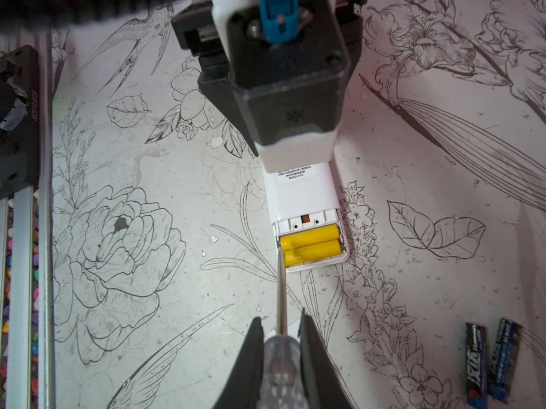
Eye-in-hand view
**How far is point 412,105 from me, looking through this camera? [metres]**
Roughly 0.194 m from the viewpoint.

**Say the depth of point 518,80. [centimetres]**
Somewhere near 18.2 cm.

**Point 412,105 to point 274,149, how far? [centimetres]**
About 17.9 cm, straight-line.

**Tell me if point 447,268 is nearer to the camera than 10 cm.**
no

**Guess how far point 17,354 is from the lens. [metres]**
I'd estimate 0.205 m.

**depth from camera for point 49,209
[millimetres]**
242 mm or so.

